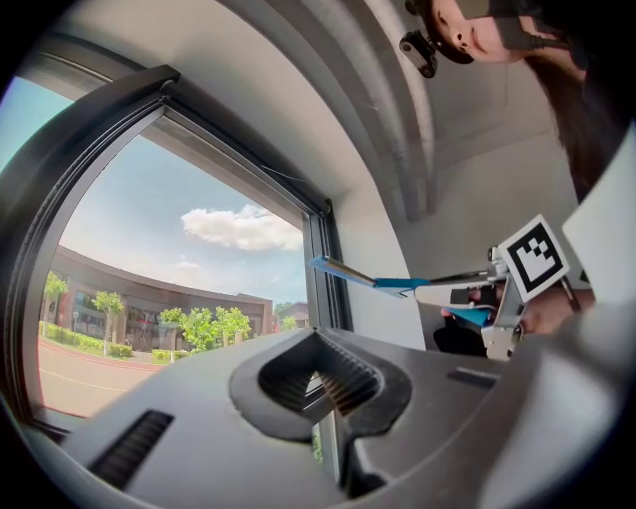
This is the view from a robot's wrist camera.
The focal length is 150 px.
What's the distance from my viewpoint to pixel (380, 227) (cm)? Digits only.

60.9

the depth at the squeegee (cm)? Digits only.

21.5

Can you tell how far pixel (398, 251) is from the camera (cm)? Digits only.

53.8

